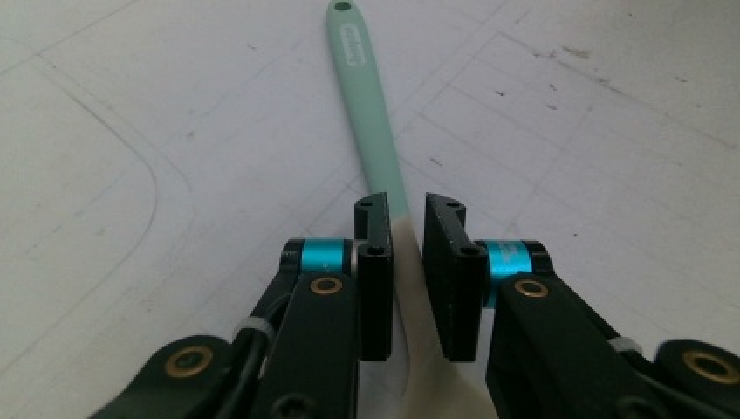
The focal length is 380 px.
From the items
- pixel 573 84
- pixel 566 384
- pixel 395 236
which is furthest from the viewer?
pixel 573 84

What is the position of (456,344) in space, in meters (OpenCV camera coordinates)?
(0.018, 0.028, 0.077)

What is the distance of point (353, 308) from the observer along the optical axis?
0.061m

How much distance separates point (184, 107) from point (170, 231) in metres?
0.050

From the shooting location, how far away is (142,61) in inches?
5.80

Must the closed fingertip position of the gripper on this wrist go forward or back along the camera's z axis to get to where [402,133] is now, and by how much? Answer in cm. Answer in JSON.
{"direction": "forward", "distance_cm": 2.1}

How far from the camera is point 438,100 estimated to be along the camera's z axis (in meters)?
0.142

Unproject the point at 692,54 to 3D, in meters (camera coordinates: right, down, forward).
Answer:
(0.135, -0.065, 0.158)

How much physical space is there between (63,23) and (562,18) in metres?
0.213

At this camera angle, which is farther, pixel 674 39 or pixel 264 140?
pixel 674 39

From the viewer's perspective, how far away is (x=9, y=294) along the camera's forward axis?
104mm

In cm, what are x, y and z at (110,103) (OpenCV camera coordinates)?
(-9.5, -3.9, 13.7)

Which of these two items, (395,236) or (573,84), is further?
(573,84)

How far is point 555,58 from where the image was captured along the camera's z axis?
155 mm

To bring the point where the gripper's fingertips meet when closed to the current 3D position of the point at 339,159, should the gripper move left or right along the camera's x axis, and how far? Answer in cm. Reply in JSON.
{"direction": "left", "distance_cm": 2.0}

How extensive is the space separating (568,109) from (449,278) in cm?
10.2

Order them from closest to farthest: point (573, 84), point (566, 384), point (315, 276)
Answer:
point (566, 384)
point (315, 276)
point (573, 84)

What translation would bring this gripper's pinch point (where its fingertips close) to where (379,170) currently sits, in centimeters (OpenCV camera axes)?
(-0.7, -2.0, 0.9)

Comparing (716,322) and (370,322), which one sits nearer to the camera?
(370,322)

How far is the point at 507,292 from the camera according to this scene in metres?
0.067

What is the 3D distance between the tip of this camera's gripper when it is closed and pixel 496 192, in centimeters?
3.6

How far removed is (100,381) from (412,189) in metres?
0.099

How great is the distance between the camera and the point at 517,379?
2.57 inches

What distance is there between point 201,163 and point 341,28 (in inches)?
3.05

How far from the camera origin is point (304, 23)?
6.31 inches

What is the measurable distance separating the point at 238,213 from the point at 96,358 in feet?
0.170

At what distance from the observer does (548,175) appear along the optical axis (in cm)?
12.7
